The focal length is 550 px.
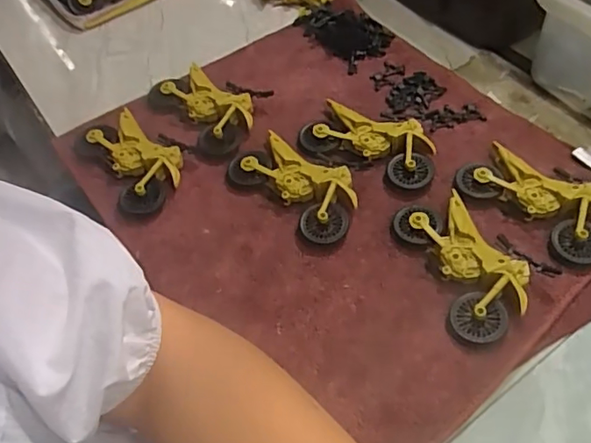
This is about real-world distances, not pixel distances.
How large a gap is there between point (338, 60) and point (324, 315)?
0.271m

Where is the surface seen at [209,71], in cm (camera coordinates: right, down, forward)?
(-8.6, -14.9, 54.2)

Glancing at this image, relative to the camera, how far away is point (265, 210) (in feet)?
1.444

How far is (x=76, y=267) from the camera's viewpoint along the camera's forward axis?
231 mm

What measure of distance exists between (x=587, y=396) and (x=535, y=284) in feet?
0.249

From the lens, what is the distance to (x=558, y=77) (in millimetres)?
484

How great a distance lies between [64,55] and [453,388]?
0.495 meters

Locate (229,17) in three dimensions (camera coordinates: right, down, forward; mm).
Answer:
(-72, -222, 595)

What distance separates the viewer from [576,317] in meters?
0.375

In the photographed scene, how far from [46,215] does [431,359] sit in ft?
0.815

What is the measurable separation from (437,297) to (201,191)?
20.5 cm

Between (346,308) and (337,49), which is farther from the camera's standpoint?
(337,49)

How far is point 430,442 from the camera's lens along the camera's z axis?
330 mm

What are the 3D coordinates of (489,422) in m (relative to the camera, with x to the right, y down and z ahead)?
(0.118, 0.122, 0.335)

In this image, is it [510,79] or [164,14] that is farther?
[164,14]

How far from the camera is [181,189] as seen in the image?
0.453m

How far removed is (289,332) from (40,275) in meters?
0.189

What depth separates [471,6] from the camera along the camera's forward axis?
532mm

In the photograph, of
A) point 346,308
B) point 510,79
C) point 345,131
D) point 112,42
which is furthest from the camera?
point 112,42

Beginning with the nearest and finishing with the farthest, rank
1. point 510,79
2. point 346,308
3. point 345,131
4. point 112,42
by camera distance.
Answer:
point 346,308 < point 345,131 < point 510,79 < point 112,42

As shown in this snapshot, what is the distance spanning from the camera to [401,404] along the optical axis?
343 millimetres

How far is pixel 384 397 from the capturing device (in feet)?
1.138
